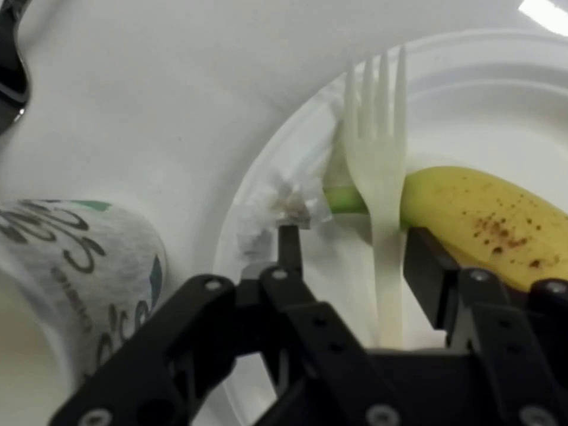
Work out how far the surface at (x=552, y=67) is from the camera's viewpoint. 17.4 cm
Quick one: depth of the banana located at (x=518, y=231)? 17.2 cm
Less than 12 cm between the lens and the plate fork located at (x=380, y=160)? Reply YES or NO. NO
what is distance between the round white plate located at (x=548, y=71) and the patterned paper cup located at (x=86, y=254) 18.1 cm
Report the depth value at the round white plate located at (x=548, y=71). 17.5 cm
